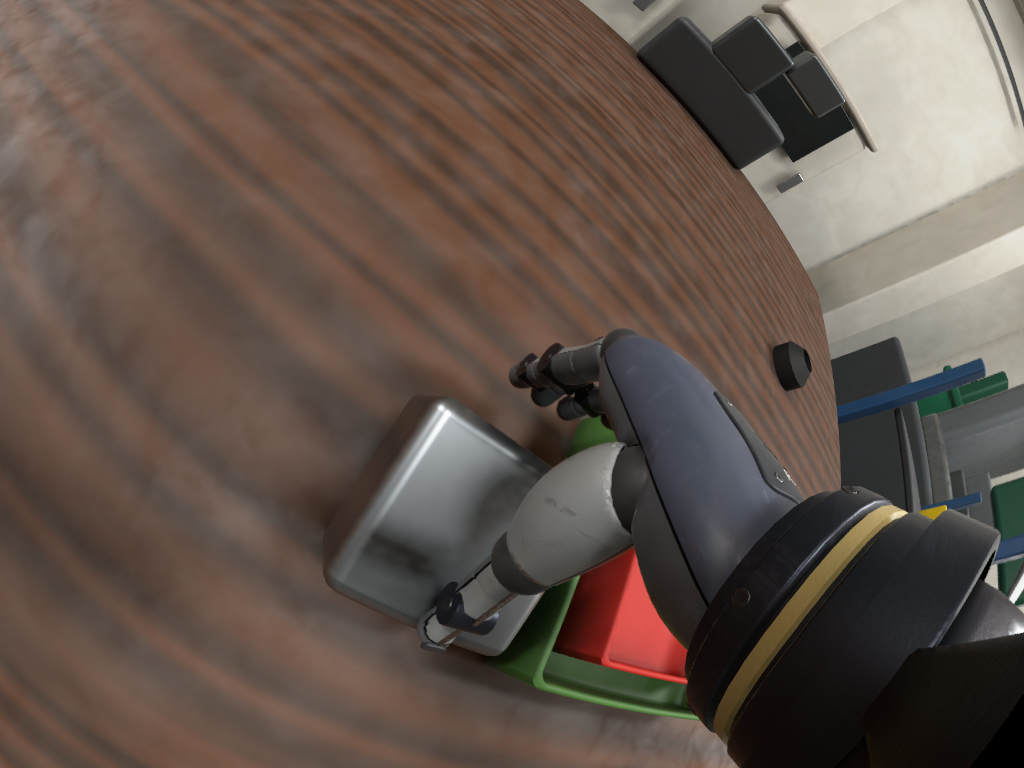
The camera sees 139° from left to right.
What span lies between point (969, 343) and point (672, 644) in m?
6.74

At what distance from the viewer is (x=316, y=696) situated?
151 millimetres

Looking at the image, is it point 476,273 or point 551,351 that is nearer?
point 551,351

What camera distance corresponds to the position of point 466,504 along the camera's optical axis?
154mm

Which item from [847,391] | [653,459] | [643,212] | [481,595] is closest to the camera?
[653,459]

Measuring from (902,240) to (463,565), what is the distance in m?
5.16

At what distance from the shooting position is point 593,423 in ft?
0.92

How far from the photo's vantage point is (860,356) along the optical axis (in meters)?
2.24

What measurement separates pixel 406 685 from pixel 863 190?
5.10 metres

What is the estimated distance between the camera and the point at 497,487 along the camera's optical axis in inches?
6.27

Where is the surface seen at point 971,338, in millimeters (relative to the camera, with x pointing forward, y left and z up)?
(3165, -6112, 605)

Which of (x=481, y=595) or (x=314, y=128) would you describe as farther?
(x=314, y=128)

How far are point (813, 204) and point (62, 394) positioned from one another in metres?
5.10

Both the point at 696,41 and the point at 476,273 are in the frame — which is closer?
the point at 476,273

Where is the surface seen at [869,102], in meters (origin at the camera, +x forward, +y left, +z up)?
(2.280, -3.344, 2.633)

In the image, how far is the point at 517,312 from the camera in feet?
0.97

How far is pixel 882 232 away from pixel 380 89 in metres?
5.24

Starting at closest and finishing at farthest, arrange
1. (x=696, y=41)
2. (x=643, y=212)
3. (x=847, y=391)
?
(x=643, y=212)
(x=696, y=41)
(x=847, y=391)

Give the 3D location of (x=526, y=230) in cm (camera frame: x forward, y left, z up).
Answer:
(32.8, -1.2, 12.5)

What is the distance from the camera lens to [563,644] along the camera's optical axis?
0.20m

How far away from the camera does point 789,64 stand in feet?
1.99

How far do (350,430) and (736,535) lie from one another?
0.612 ft

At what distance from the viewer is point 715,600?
2.43 inches
